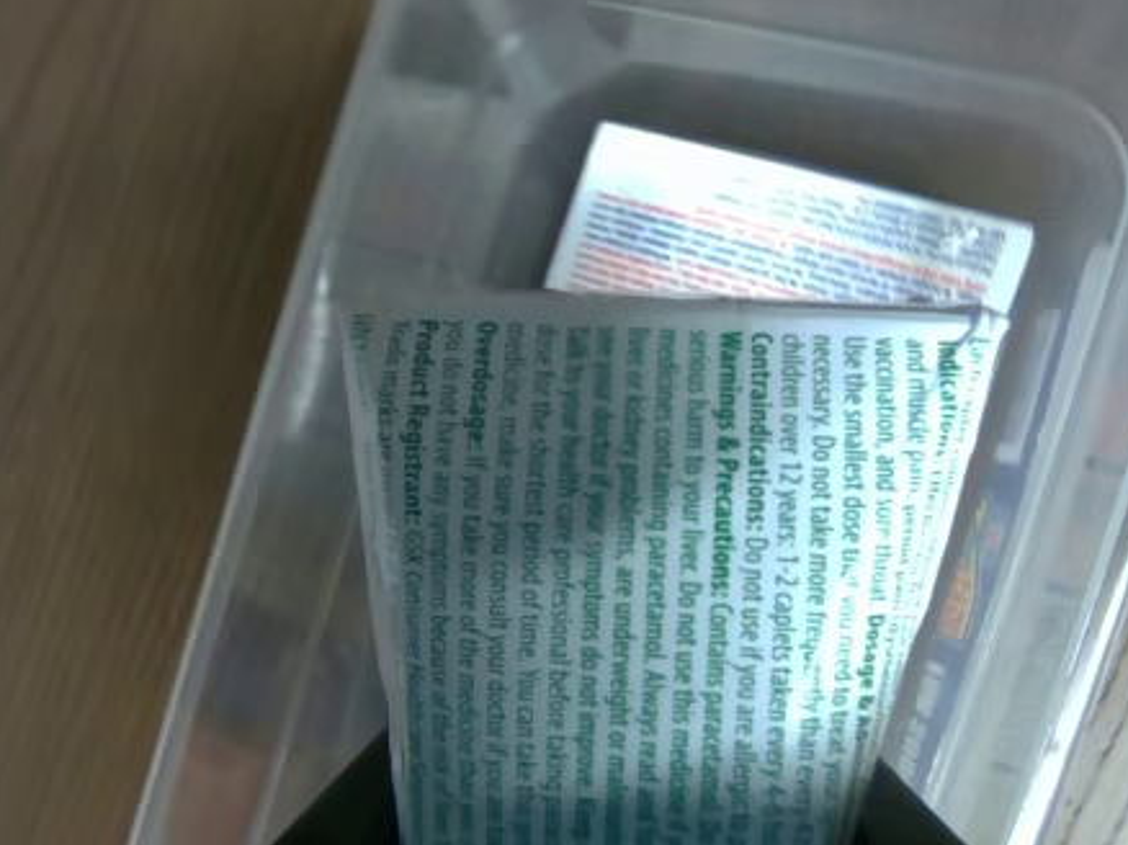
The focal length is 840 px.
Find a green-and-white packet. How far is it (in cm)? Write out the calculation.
Position in the image: (665, 472)
Edges: (372, 600), (920, 600)
Apparent size = 920 - 372 = 548 px
Actual size: about 4.3 cm
Distance = focal length * actual size / apparent size = 840 * 4.3 / 548 = 6.6 cm
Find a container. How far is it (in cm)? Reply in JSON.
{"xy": [1064, 104], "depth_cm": 20.3}
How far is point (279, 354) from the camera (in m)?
0.257
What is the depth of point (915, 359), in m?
0.063
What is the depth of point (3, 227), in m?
0.288
